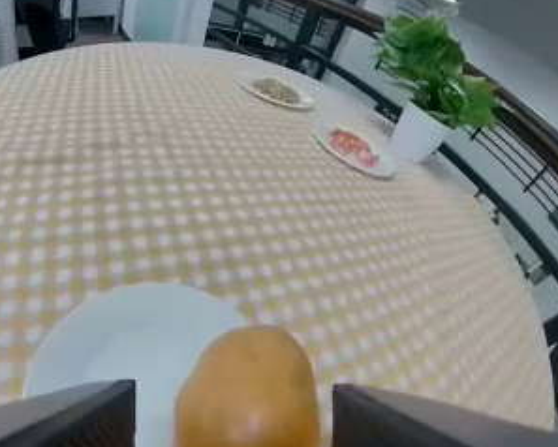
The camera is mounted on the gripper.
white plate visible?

Yep.

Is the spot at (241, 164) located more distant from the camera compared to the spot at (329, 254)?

Yep.

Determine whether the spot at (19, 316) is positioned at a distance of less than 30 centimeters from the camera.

Yep.

